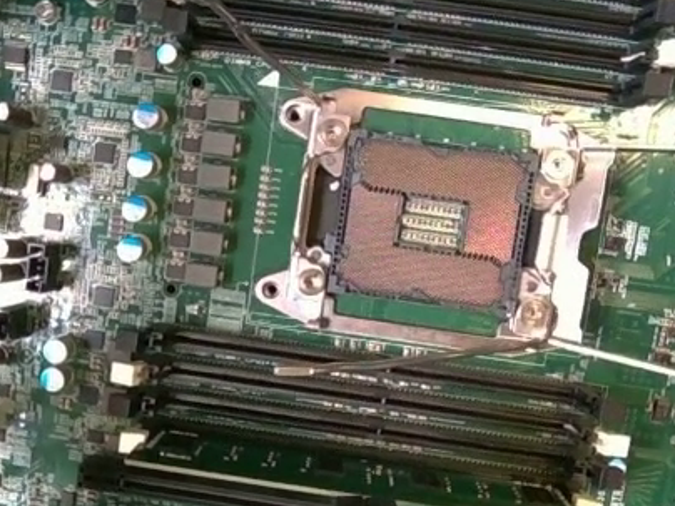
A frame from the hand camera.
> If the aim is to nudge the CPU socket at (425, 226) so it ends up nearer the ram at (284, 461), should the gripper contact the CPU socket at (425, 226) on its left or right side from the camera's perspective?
Right.
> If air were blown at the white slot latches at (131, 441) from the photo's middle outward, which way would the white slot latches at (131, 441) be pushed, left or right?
Left.
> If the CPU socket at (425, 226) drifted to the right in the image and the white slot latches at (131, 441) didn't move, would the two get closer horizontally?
No.
